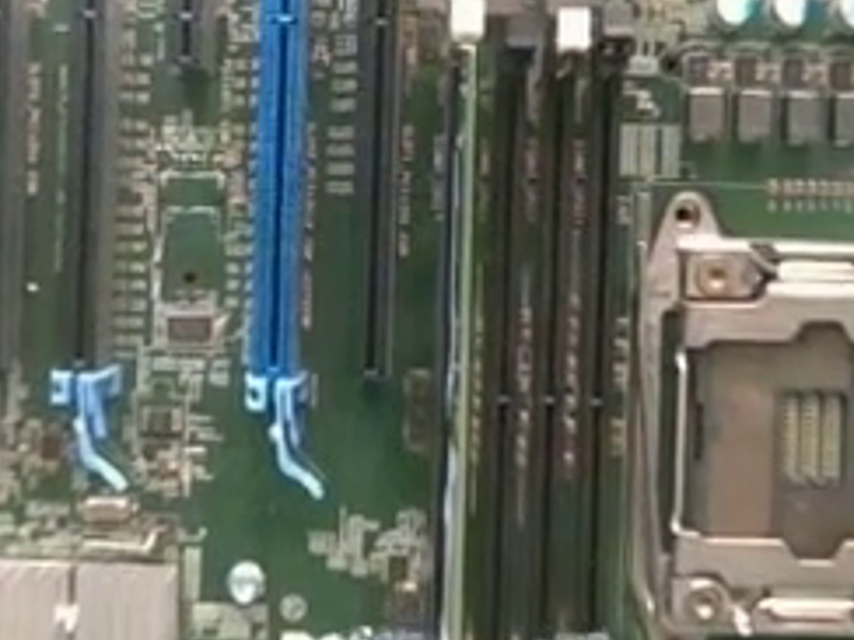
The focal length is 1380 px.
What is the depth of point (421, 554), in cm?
30.0
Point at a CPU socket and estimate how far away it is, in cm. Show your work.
Position in the image: (813, 375)
Edges: (813, 635), (823, 243)
Apparent size = √((823 − 813)² + (635 − 243)²) = 392 px
True size ≈ 8.4 cm
Depth = focal length × true size ÷ apparent size = 1380 × 8.4 ÷ 392 = 29.6 cm
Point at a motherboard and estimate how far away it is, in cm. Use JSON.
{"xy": [456, 201], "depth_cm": 29.6}
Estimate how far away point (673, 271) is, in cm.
29.9
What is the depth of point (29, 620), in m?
0.291
